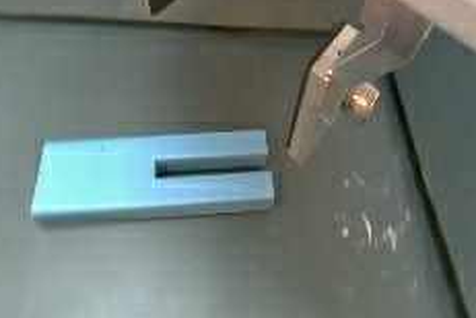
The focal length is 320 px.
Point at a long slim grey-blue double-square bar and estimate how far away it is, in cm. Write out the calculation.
Pixel: (200, 174)
Endpoints: (38, 183), (264, 170)
Size in the image = √((264 - 38)² + (183 - 170)²) = 226 px
True size ≈ 14.9 cm
Distance from the camera = focal length · true size / size in the image = 320 · 14.9 / 226 = 21.1 cm
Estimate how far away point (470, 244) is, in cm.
18.5
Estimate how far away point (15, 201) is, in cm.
21.3
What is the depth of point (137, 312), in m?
0.184
